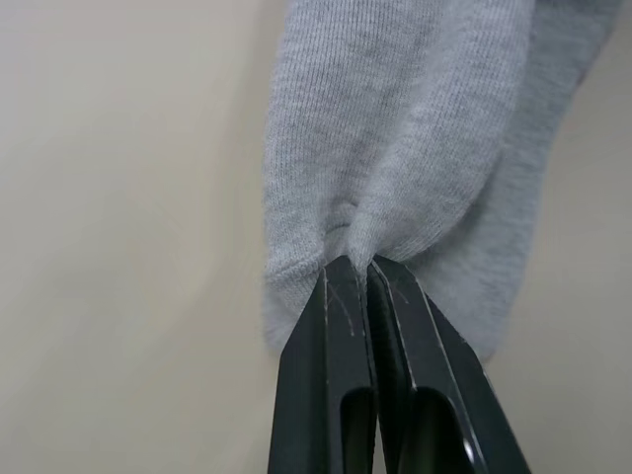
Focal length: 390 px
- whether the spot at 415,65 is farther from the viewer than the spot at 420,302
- yes
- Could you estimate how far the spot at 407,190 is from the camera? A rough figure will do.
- approximately 4 inches
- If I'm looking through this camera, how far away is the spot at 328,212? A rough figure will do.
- approximately 4 inches
